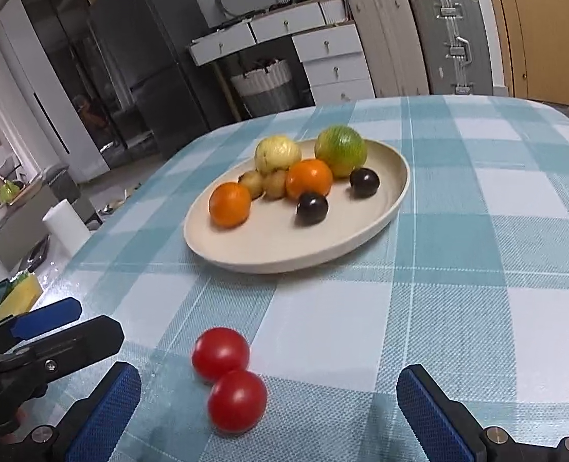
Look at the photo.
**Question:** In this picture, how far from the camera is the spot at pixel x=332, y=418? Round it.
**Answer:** I'd say 0.13 m.

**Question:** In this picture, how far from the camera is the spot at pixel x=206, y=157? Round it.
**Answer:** I'd say 0.51 m.

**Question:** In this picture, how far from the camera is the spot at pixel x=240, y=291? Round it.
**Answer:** I'd say 0.22 m.

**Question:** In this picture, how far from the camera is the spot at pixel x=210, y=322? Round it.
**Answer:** I'd say 0.21 m.

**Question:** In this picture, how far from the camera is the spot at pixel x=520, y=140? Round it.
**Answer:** I'd say 0.29 m.

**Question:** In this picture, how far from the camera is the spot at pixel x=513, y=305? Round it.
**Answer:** I'd say 0.15 m.

